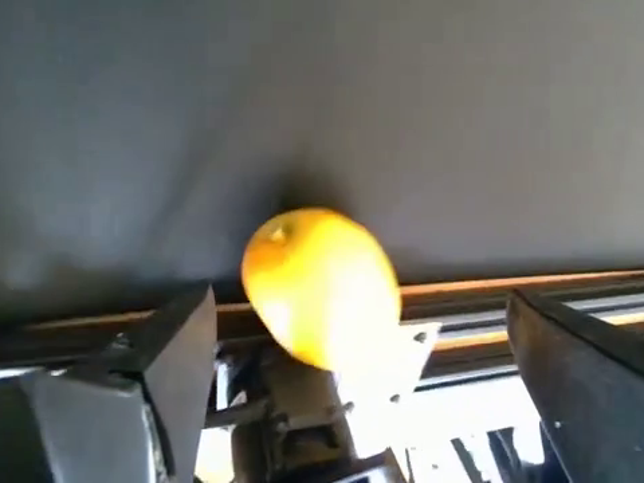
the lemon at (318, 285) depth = 16.7 cm
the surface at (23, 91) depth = 14.6 cm
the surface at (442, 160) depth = 20.4 cm
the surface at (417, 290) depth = 24.9 cm
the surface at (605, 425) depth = 7.1 cm
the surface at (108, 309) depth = 20.4 cm
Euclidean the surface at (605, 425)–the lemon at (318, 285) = 10.8 cm
